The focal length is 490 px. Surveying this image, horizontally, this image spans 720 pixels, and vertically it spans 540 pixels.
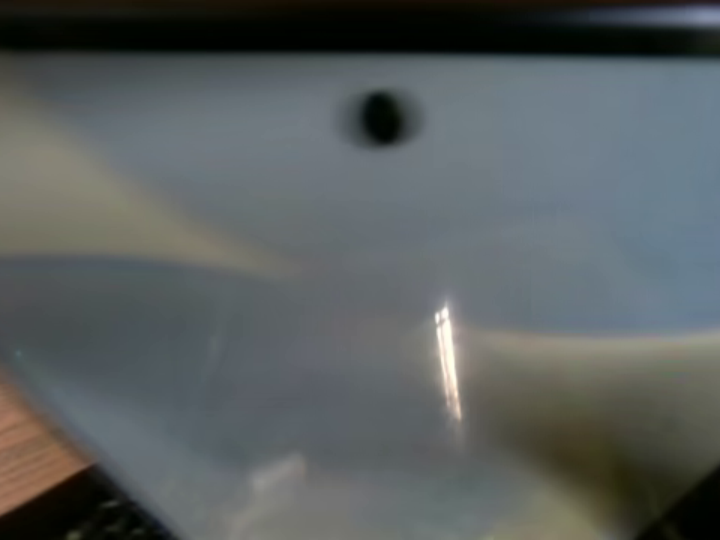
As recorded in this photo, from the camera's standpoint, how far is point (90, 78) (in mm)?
106

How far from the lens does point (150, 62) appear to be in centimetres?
10.6

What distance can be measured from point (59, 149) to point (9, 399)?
0.457 ft

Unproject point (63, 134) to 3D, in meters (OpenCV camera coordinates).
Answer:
(-0.063, -0.029, 0.108)

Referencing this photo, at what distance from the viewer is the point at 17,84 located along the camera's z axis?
105 millimetres

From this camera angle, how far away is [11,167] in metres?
0.107

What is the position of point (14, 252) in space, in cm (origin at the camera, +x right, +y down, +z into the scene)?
(-7.4, -0.4, 11.0)

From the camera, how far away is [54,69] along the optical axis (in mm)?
105

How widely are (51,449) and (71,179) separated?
0.176 m

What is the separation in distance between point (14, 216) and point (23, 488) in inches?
7.27

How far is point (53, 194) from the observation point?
0.110 metres

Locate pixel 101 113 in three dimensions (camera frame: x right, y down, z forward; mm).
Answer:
(-55, -33, 108)

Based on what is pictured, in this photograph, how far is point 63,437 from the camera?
23.1cm

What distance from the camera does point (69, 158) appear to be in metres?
0.109

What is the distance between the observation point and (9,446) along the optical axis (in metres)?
0.213
